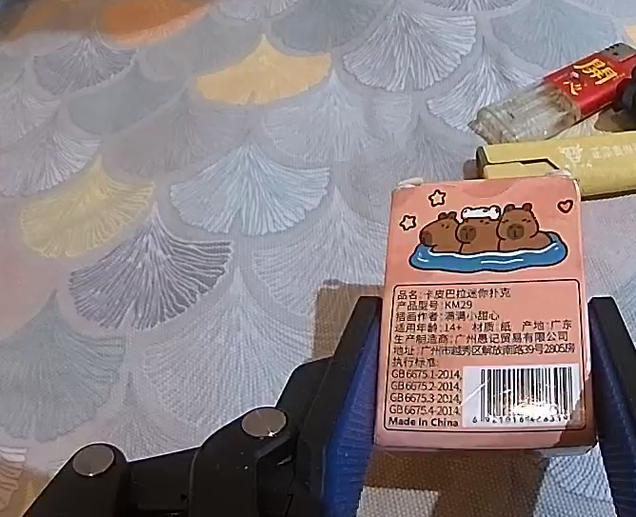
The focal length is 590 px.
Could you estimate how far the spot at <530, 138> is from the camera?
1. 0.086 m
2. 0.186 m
2.
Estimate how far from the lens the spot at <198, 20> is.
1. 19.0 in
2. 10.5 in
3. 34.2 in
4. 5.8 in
2.
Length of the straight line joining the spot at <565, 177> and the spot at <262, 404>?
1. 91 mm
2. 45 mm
1.
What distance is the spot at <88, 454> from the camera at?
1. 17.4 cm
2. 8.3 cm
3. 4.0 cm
2.
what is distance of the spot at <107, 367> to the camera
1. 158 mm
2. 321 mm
1.
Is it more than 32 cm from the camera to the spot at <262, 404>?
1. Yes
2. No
2.
